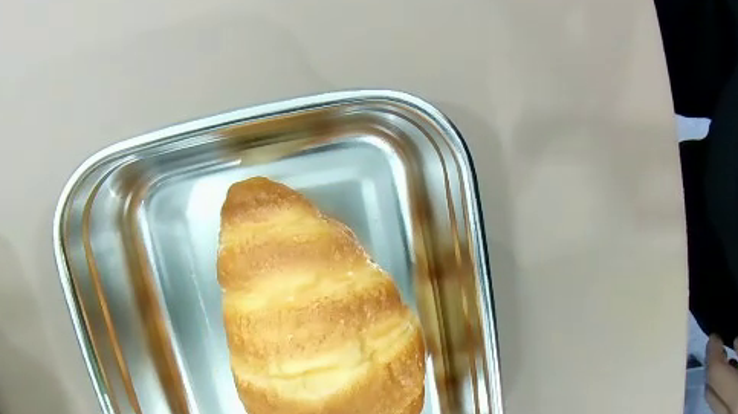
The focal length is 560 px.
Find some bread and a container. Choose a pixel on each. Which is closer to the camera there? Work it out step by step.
Bread: pixel (323, 333), depth ≈ 17.3 cm
Container: pixel (381, 161), depth ≈ 20.1 cm
Compare the depths: 17.3 < 20.1
Answer: bread
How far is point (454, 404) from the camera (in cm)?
21.3
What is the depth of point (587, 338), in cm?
22.9
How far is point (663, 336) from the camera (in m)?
0.231
